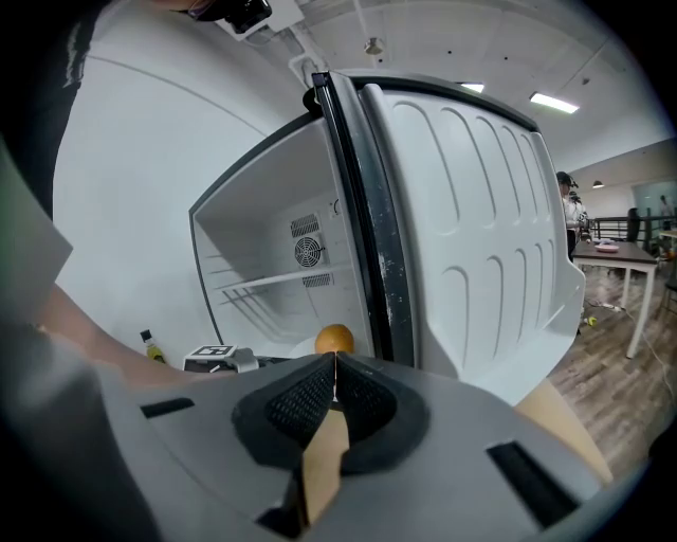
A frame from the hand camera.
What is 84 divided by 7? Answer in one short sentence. 84 divided by 7 is 12.
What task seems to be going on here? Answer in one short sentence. Someone seems to be using a gripper to move a round orange fruit into or out of a small fridge.
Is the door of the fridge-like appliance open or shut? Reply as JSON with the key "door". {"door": "open"}
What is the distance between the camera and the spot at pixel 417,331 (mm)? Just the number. 116
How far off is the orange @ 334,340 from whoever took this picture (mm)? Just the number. 251
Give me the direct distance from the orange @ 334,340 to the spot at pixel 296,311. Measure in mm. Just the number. 239
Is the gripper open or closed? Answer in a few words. It looks closed.
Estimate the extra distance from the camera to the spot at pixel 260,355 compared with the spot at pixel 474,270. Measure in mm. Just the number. 247
